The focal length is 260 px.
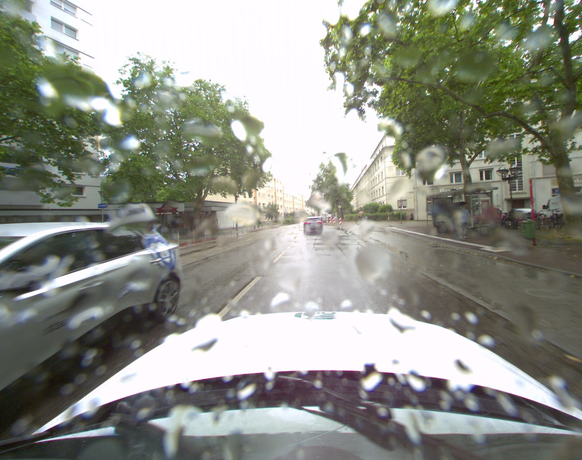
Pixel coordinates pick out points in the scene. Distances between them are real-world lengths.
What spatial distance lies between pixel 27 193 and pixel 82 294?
122 ft

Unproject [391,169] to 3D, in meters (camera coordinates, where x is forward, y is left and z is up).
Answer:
(45.31, -18.84, 11.14)

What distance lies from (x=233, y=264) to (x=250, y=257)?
160 centimetres

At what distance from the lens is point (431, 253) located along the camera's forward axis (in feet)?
31.4

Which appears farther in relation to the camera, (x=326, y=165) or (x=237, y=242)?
(x=326, y=165)

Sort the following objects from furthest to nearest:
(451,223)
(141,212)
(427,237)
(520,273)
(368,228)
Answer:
(141,212) → (368,228) → (451,223) → (427,237) → (520,273)

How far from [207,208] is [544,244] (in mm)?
32964

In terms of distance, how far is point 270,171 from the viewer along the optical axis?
3915 cm

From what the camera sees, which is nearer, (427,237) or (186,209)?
(427,237)

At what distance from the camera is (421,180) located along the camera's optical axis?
35.0m

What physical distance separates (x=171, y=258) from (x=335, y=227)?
36.5 metres

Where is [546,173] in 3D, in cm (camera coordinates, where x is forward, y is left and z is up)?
(2808, -3106, 675)

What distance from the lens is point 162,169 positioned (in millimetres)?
32696

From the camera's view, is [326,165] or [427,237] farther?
[326,165]

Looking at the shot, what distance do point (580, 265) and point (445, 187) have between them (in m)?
32.0

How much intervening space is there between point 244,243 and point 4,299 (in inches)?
539

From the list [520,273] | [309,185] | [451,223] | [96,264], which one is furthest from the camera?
[309,185]

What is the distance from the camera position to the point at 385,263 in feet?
27.0

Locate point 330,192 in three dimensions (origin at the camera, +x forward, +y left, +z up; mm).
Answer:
(61646, -9947, 9264)

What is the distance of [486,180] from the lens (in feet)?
102

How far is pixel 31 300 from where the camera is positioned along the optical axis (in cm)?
224

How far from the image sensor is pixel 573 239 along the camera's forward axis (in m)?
9.00

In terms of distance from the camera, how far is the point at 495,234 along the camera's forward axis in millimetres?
12532
